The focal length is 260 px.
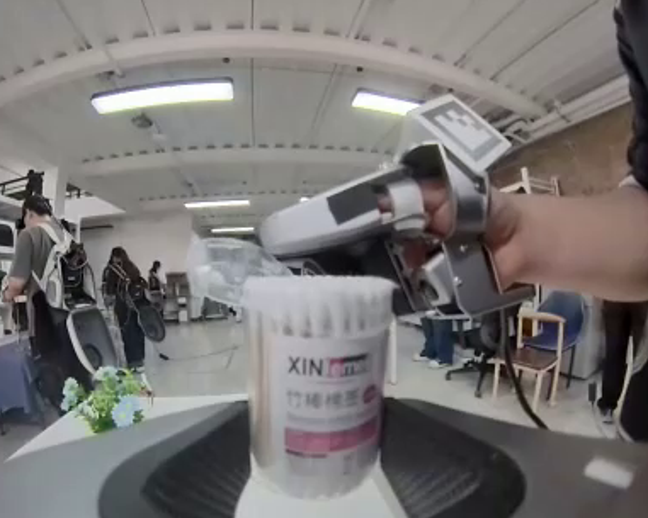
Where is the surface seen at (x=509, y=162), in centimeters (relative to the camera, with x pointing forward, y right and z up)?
(293.0, 245.0, 130.4)

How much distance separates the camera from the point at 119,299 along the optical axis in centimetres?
248.4

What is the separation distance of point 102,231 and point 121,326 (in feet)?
9.353

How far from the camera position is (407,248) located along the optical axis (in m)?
0.198

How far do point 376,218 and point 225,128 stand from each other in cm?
330.8

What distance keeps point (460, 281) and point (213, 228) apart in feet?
16.575

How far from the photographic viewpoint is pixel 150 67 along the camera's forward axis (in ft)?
5.222

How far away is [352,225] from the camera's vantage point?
0.491ft

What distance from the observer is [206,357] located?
311.3 centimetres

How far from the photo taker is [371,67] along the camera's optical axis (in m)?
1.788

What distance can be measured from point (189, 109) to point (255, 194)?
7.838 ft

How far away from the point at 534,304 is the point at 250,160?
3.811m

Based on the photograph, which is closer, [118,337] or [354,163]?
[118,337]

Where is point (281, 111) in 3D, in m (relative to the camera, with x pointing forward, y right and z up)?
(2.617, -0.447, 1.651)

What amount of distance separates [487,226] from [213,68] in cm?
256.0

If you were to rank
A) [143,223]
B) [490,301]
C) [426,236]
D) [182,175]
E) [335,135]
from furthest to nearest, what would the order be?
[143,223], [182,175], [335,135], [426,236], [490,301]

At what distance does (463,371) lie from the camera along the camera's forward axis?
7.103ft

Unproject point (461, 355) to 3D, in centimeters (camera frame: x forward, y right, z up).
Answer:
(257.3, 155.6, -105.8)

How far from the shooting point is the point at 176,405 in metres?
0.550

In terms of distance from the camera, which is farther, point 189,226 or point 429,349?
point 189,226

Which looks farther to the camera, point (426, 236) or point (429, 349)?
point (429, 349)

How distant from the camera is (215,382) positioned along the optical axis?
2310 mm

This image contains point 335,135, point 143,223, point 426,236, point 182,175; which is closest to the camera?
point 426,236
